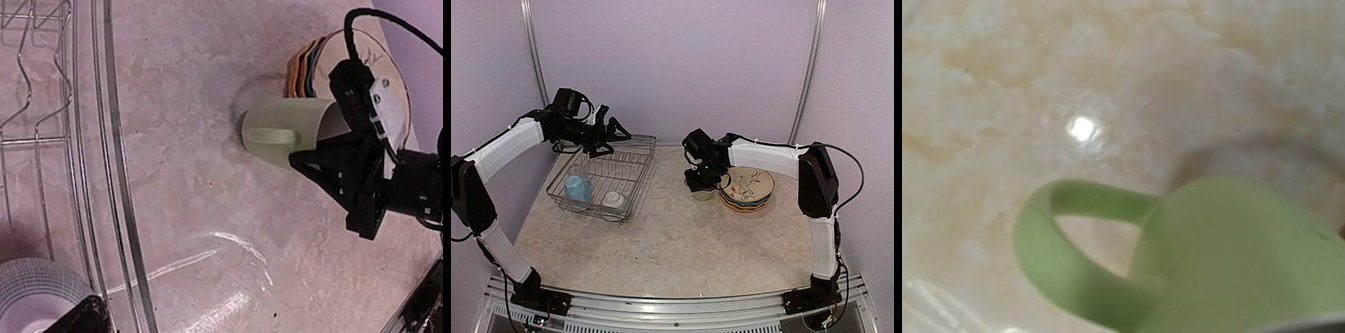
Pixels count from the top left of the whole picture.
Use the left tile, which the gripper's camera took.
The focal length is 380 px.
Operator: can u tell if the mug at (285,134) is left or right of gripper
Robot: right
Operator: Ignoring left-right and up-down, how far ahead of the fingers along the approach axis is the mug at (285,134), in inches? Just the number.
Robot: 10.7
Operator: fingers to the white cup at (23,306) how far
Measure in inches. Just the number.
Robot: 7.6
